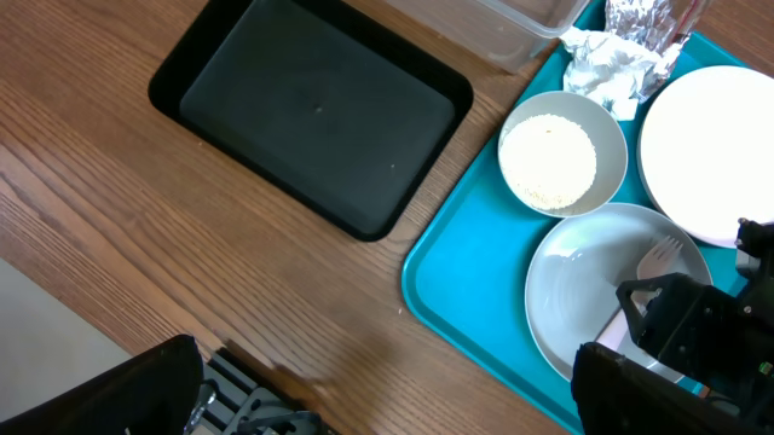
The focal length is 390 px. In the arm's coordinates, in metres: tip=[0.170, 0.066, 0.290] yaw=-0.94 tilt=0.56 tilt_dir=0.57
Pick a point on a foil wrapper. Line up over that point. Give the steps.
Foil wrapper: at (624, 56)
Where the gripper would land: (374, 283)
Gap right in the picture: about 0.235 m
Gap up in the picture: about 0.221 m
Picture right, in the arm's axes = (cos(yaw), sin(yaw)) = (cos(-0.94), sin(-0.94)) = (0.590, -0.808)
Picture up, in the arm's axes = (-sin(yaw), cos(yaw)) = (0.808, 0.590)
Move = gap right * picture right + gap up * picture up = 0.235 * (0.590, -0.808) + 0.221 * (0.808, 0.590) = (0.317, -0.059) m
New position = tip + move = (0.170, 0.066) + (0.317, -0.059) = (0.487, 0.007) m
Distance to move = sqrt(0.317^2 + (-0.059)^2) = 0.322 m
Lined up before moving (within 0.02 m)? 0.322 >= 0.02, so no
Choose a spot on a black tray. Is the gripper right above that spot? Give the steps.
Black tray: at (299, 86)
Where the gripper would land: (374, 283)
Gap right in the picture: about -0.082 m
Gap up in the picture: about 0.202 m
Picture right, in the arm's axes = (cos(yaw), sin(yaw)) = (cos(-0.94), sin(-0.94)) = (0.590, -0.808)
Picture up, in the arm's axes = (-sin(yaw), cos(yaw)) = (0.808, 0.590)
Move = gap right * picture right + gap up * picture up = -0.082 * (0.590, -0.808) + 0.202 * (0.808, 0.590) = (0.115, 0.185) m
New position = tip + move = (0.170, 0.066) + (0.115, 0.185) = (0.285, 0.251) m
Distance to move = sqrt(0.115^2 + 0.185^2) = 0.218 m
Lined up (within 0.02 m)? 0.218 >= 0.02, so no
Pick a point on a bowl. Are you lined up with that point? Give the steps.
Bowl: at (565, 104)
Where the gripper would land: (374, 283)
Gap right in the picture: about 0.182 m
Gap up in the picture: about 0.175 m
Picture right, in the arm's axes = (cos(yaw), sin(yaw)) = (cos(-0.94), sin(-0.94)) = (0.590, -0.808)
Picture up, in the arm's axes = (-sin(yaw), cos(yaw)) = (0.808, 0.590)
Move = gap right * picture right + gap up * picture up = 0.182 * (0.590, -0.808) + 0.175 * (0.808, 0.590) = (0.249, -0.044) m
New position = tip + move = (0.170, 0.066) + (0.249, -0.044) = (0.419, 0.022) m
Distance to move = sqrt(0.249^2 + (-0.044)^2) = 0.253 m
Lined up (within 0.02 m)? 0.253 >= 0.02, so no
